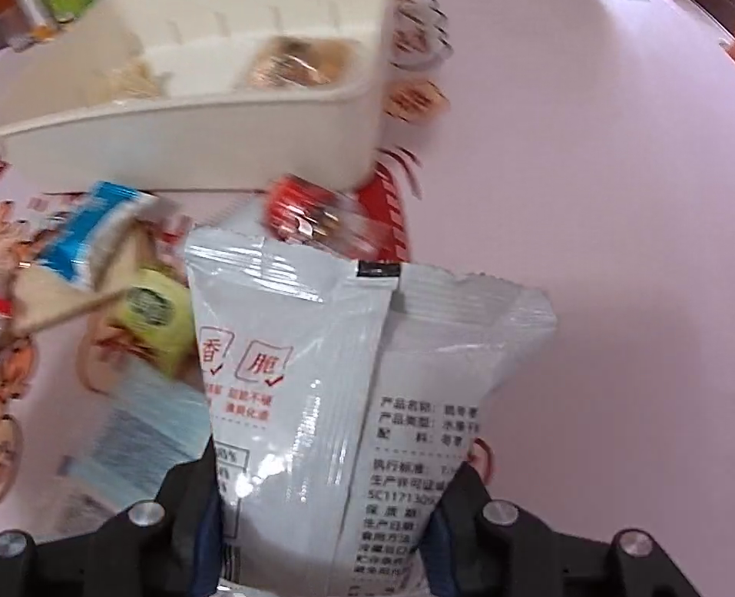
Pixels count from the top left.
Prompt: How do the grey printed packet near (359, 411) and pixel (104, 502) compare, which is closer to the camera?
Response: the grey printed packet near (359, 411)

Prompt: Say the depth of pixel (703, 363).
Response: 219 millimetres

Prompt: How far away from the viewer does pixel (546, 164) sit?
Response: 298 millimetres

Prompt: Out of pixel (653, 51) and pixel (646, 356), which is closer in?
Response: pixel (646, 356)

Prompt: Depth estimate for pixel (341, 568), please.
Response: 85 millimetres

Prompt: Guess how far pixel (438, 314) is from the lens.
Response: 96 millimetres

